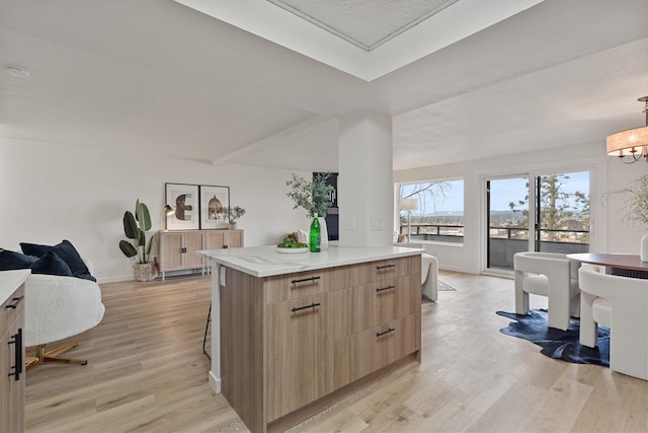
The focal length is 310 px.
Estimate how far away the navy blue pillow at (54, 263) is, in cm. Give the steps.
Opposite edges: (31, 267), (71, 271)
Actual size ≈ 30.8 cm
Size in the image = √((71 - 31)² + (271 - 267)²) = 40 px
Depth = focal length · actual size / size in the image = 310 · 30.8 / 40 = 238.7 cm
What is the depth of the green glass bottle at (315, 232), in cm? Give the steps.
Opposite edges: (315, 212), (314, 252)
Actual size ≈ 29.9 cm
Size in the image = √((315 - 314)² + (252 - 212)²) = 40 px
Depth = focal length · actual size / size in the image = 310 · 29.9 / 40 = 231.7 cm
